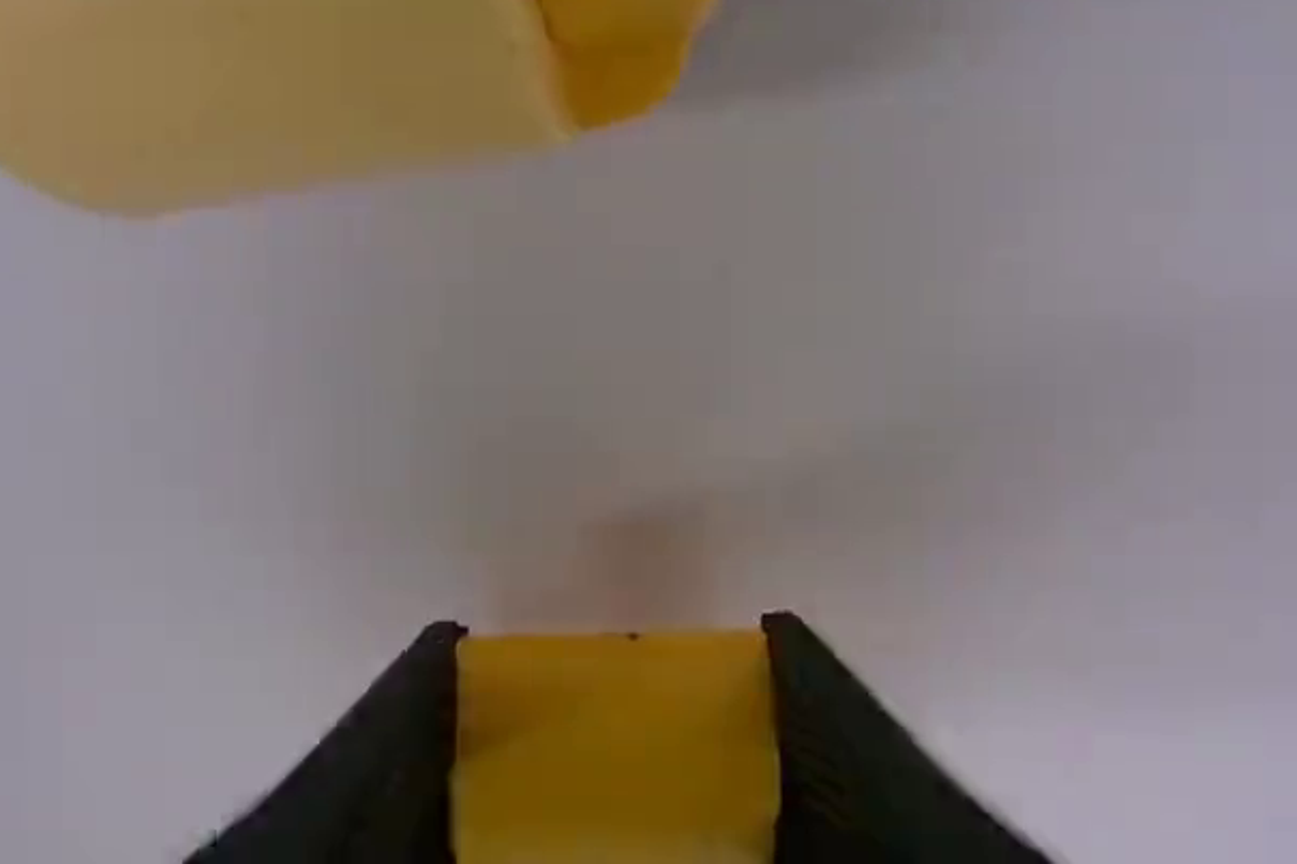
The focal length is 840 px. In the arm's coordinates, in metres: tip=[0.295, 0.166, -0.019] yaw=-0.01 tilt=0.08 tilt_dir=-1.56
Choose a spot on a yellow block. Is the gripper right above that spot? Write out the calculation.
Yellow block: at (616, 779)
Going straight down, the gripper lands at: (619, 667)
Offset right in the picture ~ 0.000 m
Offset up in the picture ~ 0.006 m (measured parallel to the ground, though from here the point appears below the landing spot)
Picture right, in the arm's axes = (cos(yaw), sin(yaw)) = (cos(-0.01), sin(-0.01)) = (1.000, -0.010)
Picture up, in the arm's axes = (-sin(yaw), cos(yaw)) = (0.010, 1.000)
Move = offset right * picture right + offset up * picture up = 0.000 * (1.000, -0.010) + 0.006 * (0.010, 1.000) = (0.000, 0.006) m
Goal = tip + move = (0.295, 0.166) + (0.000, 0.006) = (0.295, 0.172) m
Distance to move = sqrt(0.000**2 + 0.006**2) = 0.006 m
Lined up (within 0.02 m)? 0.006 < 0.02, so yes
